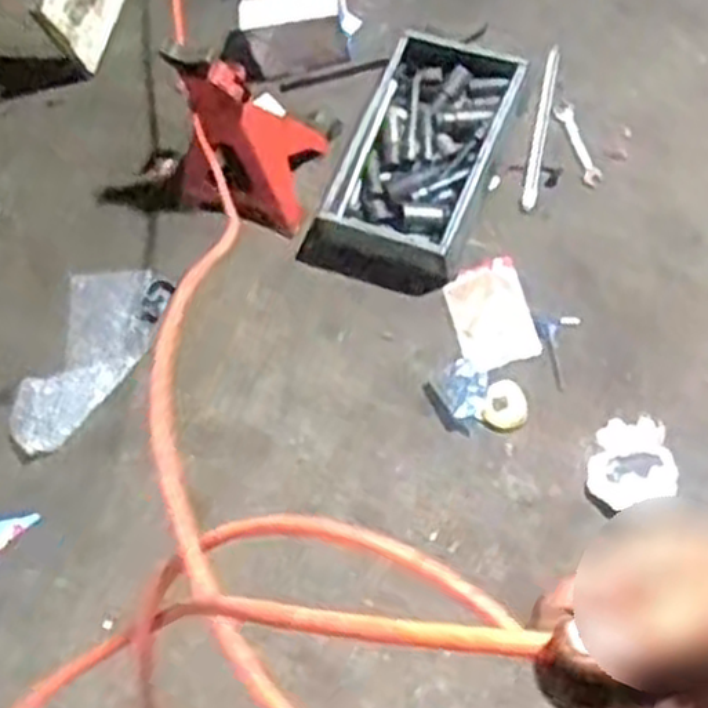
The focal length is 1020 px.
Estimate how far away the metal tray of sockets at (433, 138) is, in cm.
150.4
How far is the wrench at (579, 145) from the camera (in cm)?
156.7
